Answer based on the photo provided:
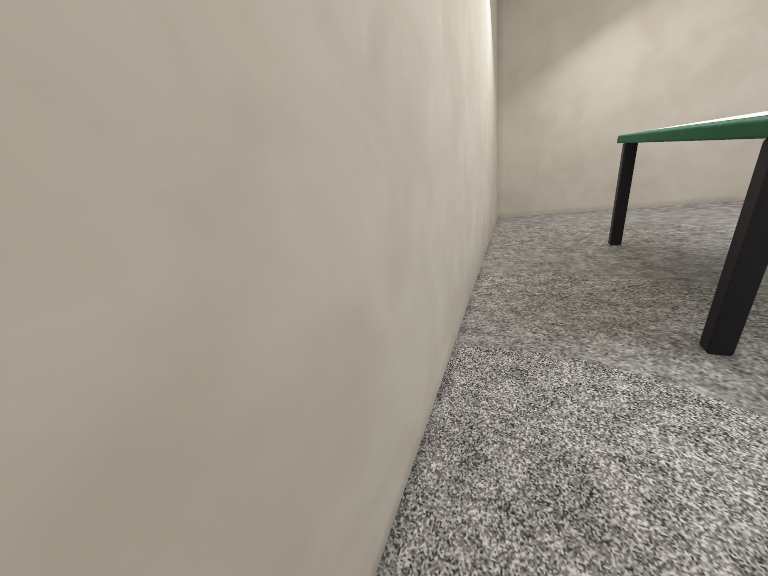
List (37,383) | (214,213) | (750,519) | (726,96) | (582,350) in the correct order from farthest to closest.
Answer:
(726,96)
(582,350)
(750,519)
(214,213)
(37,383)

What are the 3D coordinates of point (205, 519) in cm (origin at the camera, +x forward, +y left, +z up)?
(26.6, 16.6, -21.5)

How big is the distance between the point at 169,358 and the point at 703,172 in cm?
425.0

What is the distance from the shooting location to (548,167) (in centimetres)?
319.8

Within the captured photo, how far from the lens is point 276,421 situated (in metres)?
0.342

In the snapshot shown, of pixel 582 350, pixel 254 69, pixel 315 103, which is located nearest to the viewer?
pixel 254 69

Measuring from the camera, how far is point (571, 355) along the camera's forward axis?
1125 mm

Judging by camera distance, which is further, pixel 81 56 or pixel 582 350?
pixel 582 350

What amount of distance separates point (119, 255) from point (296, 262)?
18.0 cm

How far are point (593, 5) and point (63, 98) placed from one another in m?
4.008

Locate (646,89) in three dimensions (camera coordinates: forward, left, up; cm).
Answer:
(266.0, -244.6, 184.9)

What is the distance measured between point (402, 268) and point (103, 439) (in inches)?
22.79

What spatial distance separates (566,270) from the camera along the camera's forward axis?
1.859 m

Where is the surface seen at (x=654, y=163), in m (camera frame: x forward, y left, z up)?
(2.843, -2.693, 1.240)

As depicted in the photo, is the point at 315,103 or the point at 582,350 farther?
the point at 582,350

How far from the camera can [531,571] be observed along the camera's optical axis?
57.3 centimetres

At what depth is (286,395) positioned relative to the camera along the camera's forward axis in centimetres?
35.6

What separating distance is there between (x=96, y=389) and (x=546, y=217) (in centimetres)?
378.3

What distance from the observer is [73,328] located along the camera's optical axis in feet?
0.601

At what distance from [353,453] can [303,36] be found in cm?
63.6

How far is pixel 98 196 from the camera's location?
0.631 feet

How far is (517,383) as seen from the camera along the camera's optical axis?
1.034 metres

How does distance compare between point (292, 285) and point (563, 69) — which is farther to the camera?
point (563, 69)
